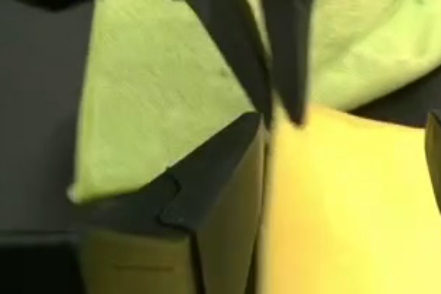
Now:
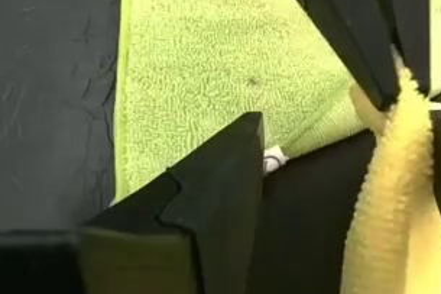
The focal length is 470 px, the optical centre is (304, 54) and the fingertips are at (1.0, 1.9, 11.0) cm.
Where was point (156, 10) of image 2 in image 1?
[130, 14]
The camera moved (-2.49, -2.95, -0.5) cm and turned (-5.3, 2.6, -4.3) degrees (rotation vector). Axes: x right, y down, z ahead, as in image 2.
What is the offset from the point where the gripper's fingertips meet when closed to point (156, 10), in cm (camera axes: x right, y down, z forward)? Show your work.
In image 1: (130, 14)
Lens distortion: small
Without the rotation = (130, 14) rotated by (5.3, -2.6, 4.3) degrees = (108, -46)
Disparity in y = -46 - 10 = -56 px
Pixels from centre = -46 - 54 = -100 px
Depth = (focal length · move down - pixels from centre · move ahead) / disparity = (470 · (-2.95) - (-100) · (-0.5)) / (-56) = (-1386.5 - 50) / (-56) = -1436.5 / (-56) = 25.7 cm
Right of the camera = (x - centre x) · depth / focal length = (156 - 304) · 25.7 / 470 = -8.1 cm
Down from the camera = (y - centre y) · depth / focal length = (10 - 54) · 25.7 / 470 = -2.4 cm
Offset = (right, down, depth) - fingertips = (-8.1, -2.4, 25.7) - (1.0, 1.9, 11.0) = (-9.1, -4.3, 14.7) cm
Between the fingers? no
